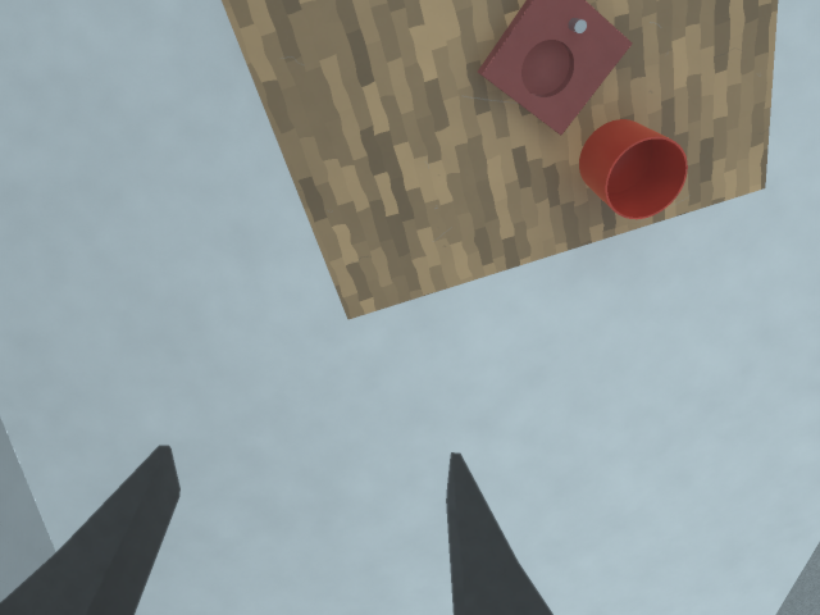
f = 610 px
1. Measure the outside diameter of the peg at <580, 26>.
0.8 centimeters.
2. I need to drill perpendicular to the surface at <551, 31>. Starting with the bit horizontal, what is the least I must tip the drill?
90°.
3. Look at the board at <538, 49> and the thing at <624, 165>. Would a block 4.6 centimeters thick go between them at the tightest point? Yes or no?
No.
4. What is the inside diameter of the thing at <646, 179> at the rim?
5.6 centimeters.
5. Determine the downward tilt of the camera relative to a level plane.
57°.
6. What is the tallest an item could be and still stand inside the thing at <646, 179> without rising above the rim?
4.4 centimeters.
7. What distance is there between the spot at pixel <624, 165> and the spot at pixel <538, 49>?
11.2 centimeters.
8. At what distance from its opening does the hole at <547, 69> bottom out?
0.8 centimeters.
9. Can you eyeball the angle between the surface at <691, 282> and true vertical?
90°.
